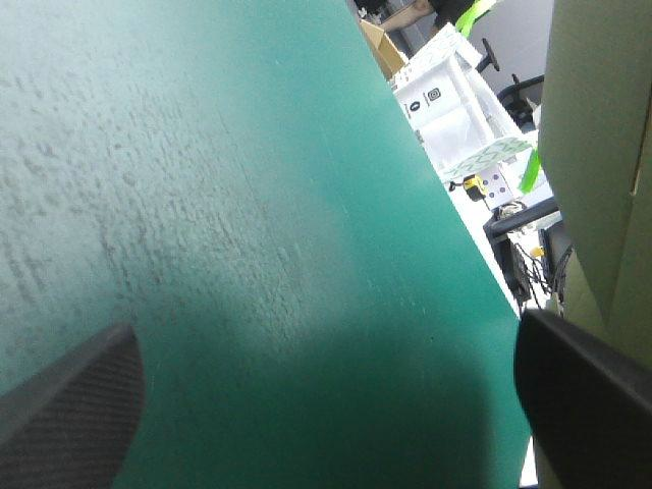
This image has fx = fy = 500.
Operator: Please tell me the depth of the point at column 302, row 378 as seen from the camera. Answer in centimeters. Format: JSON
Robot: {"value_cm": 35.7}
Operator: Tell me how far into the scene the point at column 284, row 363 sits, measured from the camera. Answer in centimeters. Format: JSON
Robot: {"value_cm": 35.2}
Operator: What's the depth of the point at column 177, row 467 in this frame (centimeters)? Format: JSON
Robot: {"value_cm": 25.8}
